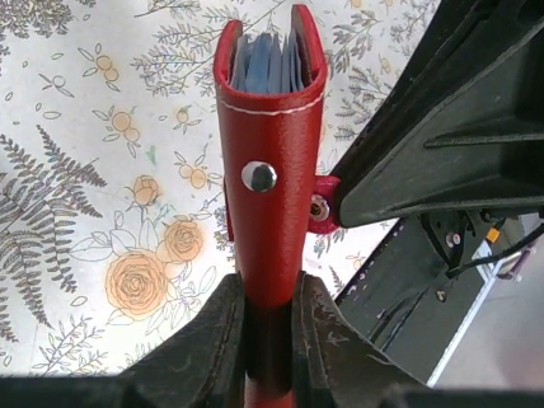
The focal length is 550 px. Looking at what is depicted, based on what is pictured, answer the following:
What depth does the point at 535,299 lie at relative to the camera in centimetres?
60.4

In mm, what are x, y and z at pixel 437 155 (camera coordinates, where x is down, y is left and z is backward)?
(-15, -51, -169)

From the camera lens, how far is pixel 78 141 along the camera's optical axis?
317 mm

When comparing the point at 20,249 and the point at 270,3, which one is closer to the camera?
the point at 20,249

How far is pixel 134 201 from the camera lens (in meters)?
0.333

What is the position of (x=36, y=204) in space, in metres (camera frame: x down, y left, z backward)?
(0.000, 0.128, -0.298)

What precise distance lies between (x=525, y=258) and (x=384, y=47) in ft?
0.931

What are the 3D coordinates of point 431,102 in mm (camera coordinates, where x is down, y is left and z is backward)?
(-29, -46, -158)

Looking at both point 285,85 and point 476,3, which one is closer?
point 285,85

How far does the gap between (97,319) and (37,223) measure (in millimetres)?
63

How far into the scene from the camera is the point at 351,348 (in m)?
0.090

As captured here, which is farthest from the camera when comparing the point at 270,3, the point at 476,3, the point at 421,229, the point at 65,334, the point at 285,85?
the point at 421,229

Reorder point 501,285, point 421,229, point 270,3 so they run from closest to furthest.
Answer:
point 270,3 < point 421,229 < point 501,285

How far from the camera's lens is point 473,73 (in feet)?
0.508

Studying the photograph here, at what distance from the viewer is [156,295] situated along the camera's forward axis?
1.092 feet

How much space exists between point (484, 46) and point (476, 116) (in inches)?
0.87

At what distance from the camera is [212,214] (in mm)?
366

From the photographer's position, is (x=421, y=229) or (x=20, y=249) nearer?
(x=20, y=249)

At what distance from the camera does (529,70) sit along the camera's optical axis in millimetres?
167

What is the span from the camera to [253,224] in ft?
0.361

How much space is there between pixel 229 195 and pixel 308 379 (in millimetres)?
45

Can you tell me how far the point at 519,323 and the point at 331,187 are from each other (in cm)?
49.7

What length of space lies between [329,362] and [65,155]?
10.46 inches
